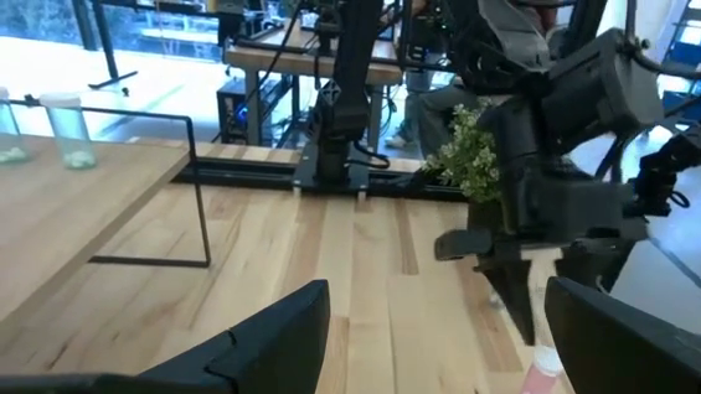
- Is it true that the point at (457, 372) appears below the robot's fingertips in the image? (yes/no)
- yes
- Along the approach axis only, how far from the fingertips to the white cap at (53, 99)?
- 0.238 meters
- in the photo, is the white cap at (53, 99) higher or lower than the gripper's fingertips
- higher
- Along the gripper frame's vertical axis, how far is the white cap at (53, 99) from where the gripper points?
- up: 0.043 meters
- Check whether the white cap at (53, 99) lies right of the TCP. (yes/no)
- no
